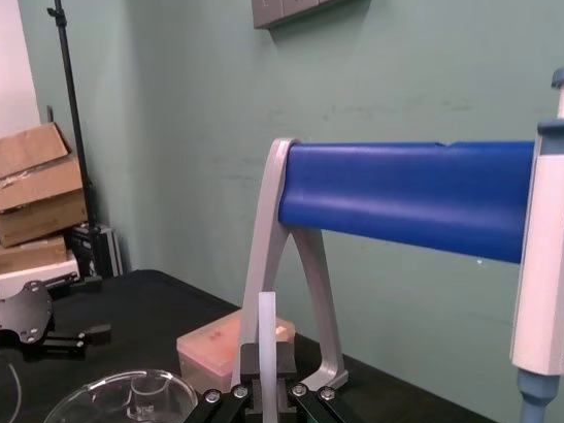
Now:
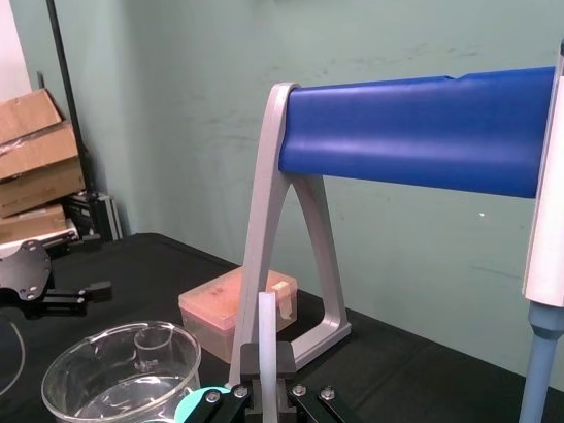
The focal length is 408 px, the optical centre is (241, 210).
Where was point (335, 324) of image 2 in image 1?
[332, 372]
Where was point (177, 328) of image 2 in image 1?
[175, 378]
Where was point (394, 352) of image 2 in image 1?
[391, 403]
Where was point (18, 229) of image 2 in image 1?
[18, 259]
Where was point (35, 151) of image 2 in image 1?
[40, 182]
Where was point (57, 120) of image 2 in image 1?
[63, 153]
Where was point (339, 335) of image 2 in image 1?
[336, 383]
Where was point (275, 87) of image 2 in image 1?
[276, 142]
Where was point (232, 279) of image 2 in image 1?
[231, 322]
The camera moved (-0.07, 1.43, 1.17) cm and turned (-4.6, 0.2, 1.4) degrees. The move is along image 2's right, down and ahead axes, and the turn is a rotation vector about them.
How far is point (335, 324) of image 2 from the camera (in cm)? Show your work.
Match in image 1: (332, 372)
Lens distortion: small
With the camera's turn undone = (332, 372) rotated by (4.6, -0.2, -1.4) degrees = (331, 333)
Shift in y = 333 - 324 = 9 px, too small to triangulate
Estimated depth ≈ 44.4 cm
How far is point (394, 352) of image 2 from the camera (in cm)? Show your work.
Match in image 1: (391, 403)
Lens distortion: small
With the camera's turn undone = (391, 403) rotated by (4.6, -0.2, -1.4) degrees = (389, 361)
Shift in y = 361 - 352 = 9 px, too small to triangulate
Estimated depth ≈ 41.6 cm
